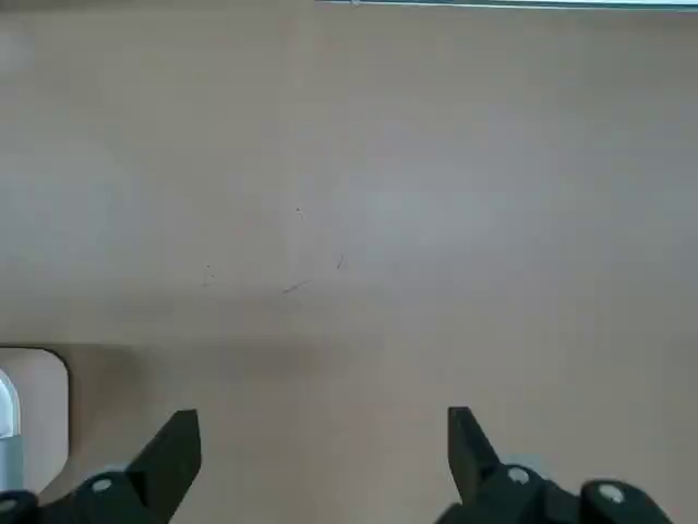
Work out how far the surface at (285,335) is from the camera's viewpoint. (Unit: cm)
around 61.6 cm

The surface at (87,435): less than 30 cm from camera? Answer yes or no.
no

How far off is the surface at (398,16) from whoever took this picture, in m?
around 0.596 m

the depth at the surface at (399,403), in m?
around 0.622 m

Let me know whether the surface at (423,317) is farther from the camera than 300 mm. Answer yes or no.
yes

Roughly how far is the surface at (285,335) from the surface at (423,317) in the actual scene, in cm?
around 20.4 cm

